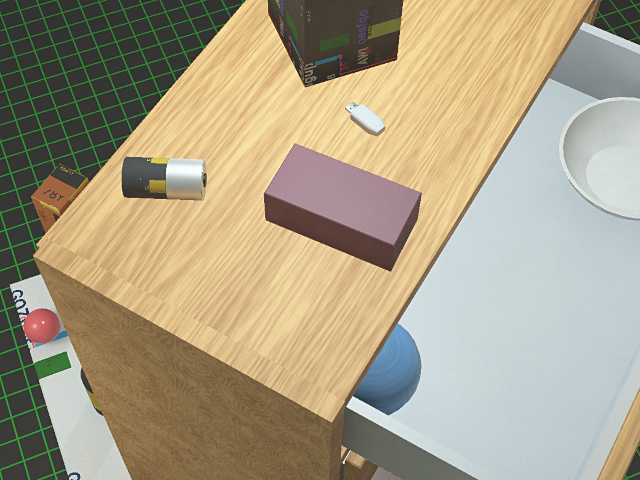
**Distance of the plug at x=365, y=119 from the lens, in centimetres? Round it. Digits only.**
70

**If you measured from the camera, how much farther would the ball at x=42, y=326 be than the battery at x=164, y=178, in centimetres? Round it. Digits only.**
50

**What's the spatial distance between the block at x=342, y=206 and the ball at x=42, y=326, in centimetres? Round it. Digits only.**
62

**Can you tell how far pixel x=201, y=40 is from the camera, in centimetres? Round it. Digits only.**
238

